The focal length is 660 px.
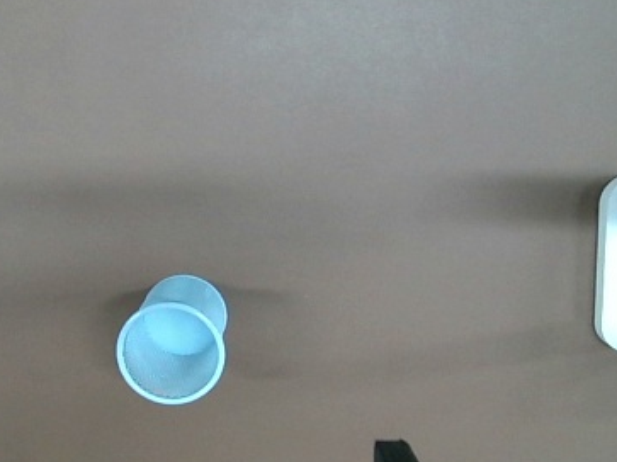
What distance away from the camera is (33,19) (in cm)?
55.9

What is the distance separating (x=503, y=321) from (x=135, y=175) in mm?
376

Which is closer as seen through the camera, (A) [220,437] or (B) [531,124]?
(B) [531,124]

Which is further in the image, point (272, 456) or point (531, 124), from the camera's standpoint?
point (272, 456)

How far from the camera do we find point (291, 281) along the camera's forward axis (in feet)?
2.070

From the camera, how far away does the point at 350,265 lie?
63.2 centimetres

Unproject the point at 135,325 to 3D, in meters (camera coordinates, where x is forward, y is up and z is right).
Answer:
(0.554, -0.081, -0.149)

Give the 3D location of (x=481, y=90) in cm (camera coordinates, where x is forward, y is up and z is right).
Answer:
(60.7, 12.6, 15.3)

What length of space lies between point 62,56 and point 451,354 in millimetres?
461

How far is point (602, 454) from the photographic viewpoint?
0.695 meters

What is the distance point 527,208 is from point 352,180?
0.536 ft

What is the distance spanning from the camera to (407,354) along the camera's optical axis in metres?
0.656

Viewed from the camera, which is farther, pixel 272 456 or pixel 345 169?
pixel 272 456

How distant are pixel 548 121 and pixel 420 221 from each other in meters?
0.143

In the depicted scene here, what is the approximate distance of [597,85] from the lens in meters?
0.615

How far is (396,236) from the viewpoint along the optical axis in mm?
630

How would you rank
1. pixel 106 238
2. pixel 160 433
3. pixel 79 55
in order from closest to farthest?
pixel 79 55, pixel 106 238, pixel 160 433

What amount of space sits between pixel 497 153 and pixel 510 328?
16.9cm

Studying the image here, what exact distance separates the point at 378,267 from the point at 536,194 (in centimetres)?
15.8

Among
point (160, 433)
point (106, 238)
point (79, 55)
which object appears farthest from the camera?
point (160, 433)

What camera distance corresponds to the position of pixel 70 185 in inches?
23.37

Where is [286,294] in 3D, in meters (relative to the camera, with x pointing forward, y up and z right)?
(0.634, -0.061, -0.022)

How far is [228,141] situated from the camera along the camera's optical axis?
598 mm
